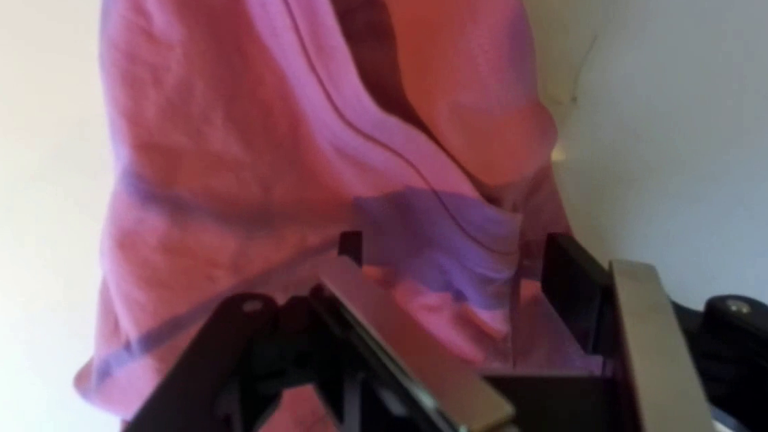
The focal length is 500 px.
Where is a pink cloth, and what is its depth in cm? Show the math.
Location: (327, 109)
Endpoints: (117, 180), (556, 134)
Size in pixels = √((556 − 117)² + (180 − 134)²) = 441 px
Real size ≈ 14.7 cm
Depth = focal length × real size ÷ size in pixels = 500 × 14.7 ÷ 441 = 16.7 cm
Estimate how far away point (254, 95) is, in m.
0.167
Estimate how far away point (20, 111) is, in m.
0.183
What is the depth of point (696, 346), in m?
0.094
